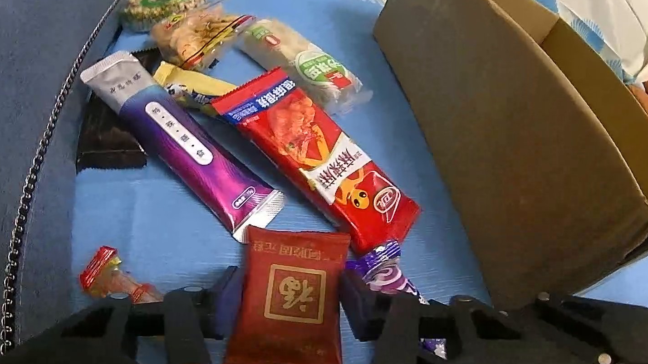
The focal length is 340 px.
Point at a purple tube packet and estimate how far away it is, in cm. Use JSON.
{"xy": [164, 129], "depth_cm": 18.2}
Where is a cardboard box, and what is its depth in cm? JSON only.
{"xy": [550, 160], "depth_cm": 14.9}
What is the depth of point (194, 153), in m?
0.182
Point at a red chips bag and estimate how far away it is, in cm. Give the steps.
Location: (296, 133)
Edge pixels: (243, 85), (399, 240)
Size in the image = sqrt((399 - 243)^2 + (240 - 85)^2) = 220 px
Real size: about 13.3 cm
Distance from the camera = focal length * real size / size in the image = 340 * 13.3 / 220 = 20.6 cm
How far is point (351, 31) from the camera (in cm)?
34.9
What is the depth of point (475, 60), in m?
0.203
